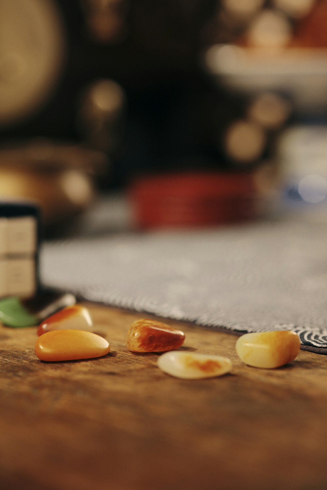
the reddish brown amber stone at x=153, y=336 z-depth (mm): 288
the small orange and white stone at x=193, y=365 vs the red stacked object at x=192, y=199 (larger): red stacked object
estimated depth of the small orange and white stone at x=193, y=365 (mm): 267
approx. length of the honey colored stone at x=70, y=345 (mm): 27
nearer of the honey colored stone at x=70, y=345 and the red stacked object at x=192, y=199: honey colored stone
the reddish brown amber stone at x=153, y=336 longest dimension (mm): 21
